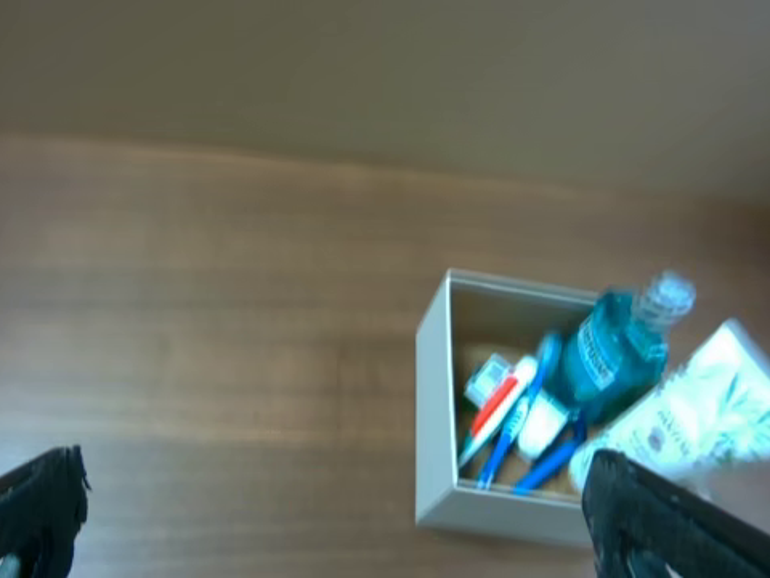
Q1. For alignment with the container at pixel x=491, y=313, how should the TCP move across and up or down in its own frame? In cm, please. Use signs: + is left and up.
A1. (-14.4, -16.3)

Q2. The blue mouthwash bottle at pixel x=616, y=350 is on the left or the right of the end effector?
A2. right

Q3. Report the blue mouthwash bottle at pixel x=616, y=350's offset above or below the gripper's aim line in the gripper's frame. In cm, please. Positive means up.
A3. -15.4

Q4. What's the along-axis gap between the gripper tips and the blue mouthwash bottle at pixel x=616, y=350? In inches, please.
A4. 11.1

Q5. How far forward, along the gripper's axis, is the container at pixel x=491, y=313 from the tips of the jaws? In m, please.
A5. 0.361

